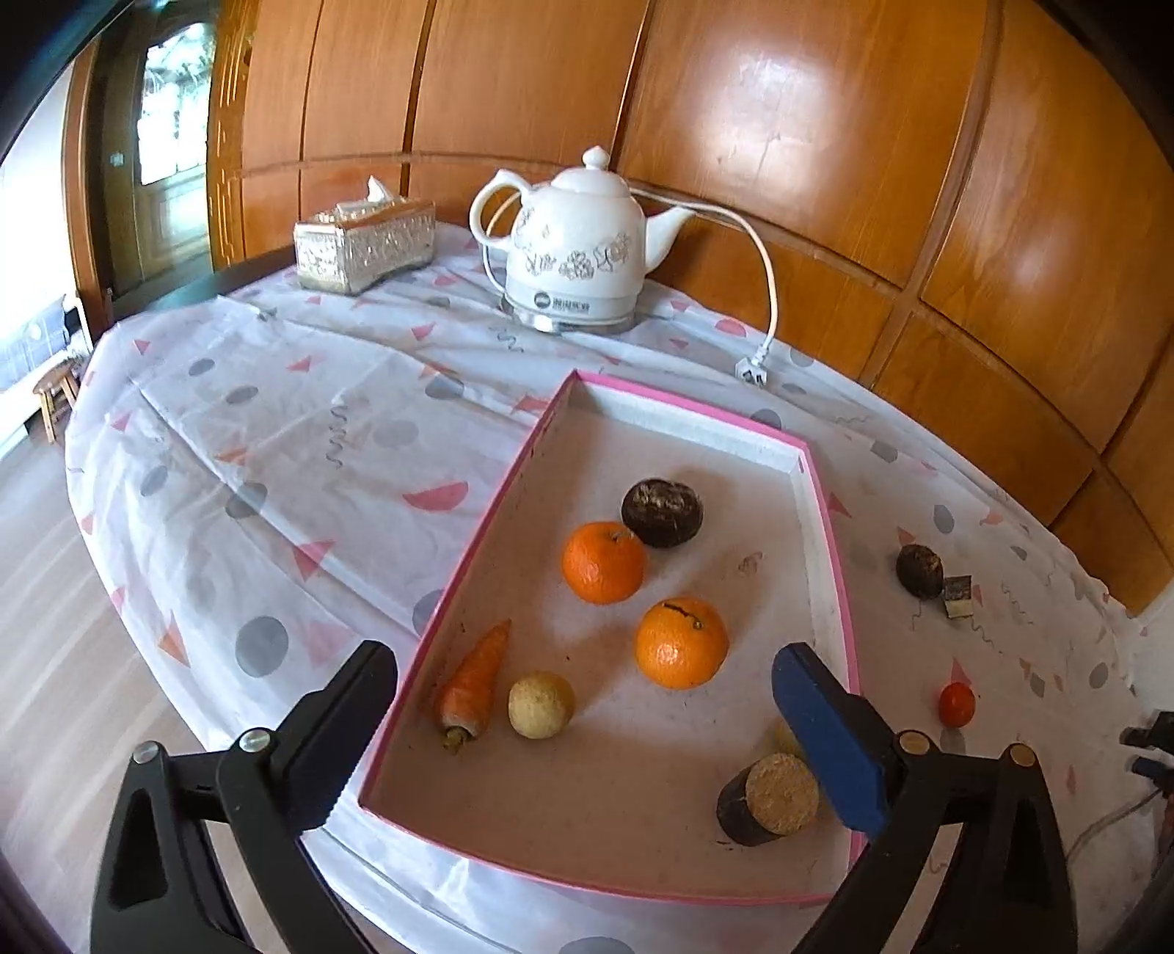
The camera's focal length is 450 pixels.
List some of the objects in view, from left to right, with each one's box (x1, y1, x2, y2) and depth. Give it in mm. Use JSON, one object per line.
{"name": "silver tissue box", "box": [294, 178, 435, 296], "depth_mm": 414}
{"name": "pink-edged white box", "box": [360, 371, 862, 904], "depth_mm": 154}
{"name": "orange carrot", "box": [436, 620, 511, 754], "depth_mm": 153}
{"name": "white electric kettle", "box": [469, 146, 693, 333], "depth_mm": 382}
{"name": "orange fruit", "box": [561, 522, 646, 605], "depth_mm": 199}
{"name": "dark brown round object", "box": [621, 478, 704, 548], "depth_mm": 242}
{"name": "orange fruit", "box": [634, 597, 729, 690], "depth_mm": 176}
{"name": "dark brown round object", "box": [896, 544, 944, 600], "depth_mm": 272}
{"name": "small square block", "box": [943, 575, 974, 619], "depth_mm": 258}

